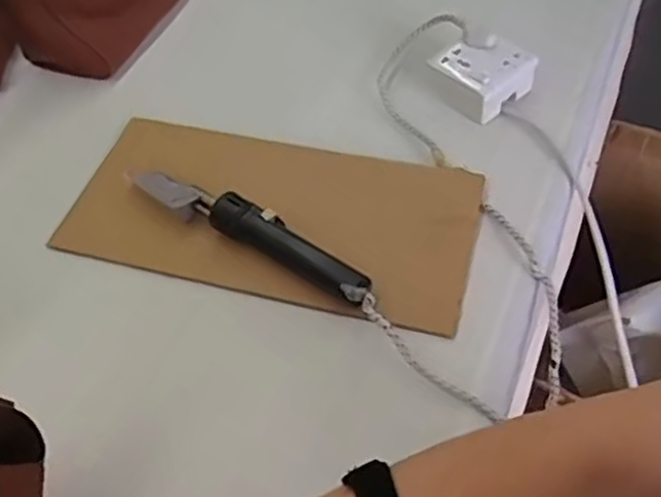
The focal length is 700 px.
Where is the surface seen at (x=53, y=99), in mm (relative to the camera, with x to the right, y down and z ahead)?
(-340, -183, 858)

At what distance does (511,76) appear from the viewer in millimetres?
771

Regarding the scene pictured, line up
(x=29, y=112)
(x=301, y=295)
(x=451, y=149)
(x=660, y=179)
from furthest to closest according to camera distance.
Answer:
1. (x=660, y=179)
2. (x=29, y=112)
3. (x=451, y=149)
4. (x=301, y=295)

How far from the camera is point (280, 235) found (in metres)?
0.638

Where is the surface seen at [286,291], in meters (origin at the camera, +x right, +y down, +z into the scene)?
(-0.039, 0.038, 0.628)

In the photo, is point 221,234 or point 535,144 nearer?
point 221,234

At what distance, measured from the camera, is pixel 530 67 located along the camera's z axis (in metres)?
0.765

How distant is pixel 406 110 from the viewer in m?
0.775

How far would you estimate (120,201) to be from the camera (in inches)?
27.02

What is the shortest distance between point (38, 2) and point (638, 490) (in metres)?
0.766

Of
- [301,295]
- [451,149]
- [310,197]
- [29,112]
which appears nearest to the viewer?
[301,295]

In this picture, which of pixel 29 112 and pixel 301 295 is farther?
pixel 29 112

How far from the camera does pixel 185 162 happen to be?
759 millimetres

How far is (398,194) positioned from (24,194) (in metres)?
0.514

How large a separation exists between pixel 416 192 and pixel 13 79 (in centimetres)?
52.0

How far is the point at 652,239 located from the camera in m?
1.031

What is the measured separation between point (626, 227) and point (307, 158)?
0.562 meters

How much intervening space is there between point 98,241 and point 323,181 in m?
0.227

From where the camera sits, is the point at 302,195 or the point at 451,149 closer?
the point at 302,195

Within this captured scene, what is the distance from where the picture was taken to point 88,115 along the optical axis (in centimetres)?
86.6

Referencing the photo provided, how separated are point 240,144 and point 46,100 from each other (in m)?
0.283

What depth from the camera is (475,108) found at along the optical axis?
0.766 meters

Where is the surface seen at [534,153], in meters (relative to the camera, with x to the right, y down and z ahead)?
(0.216, -0.101, 0.742)
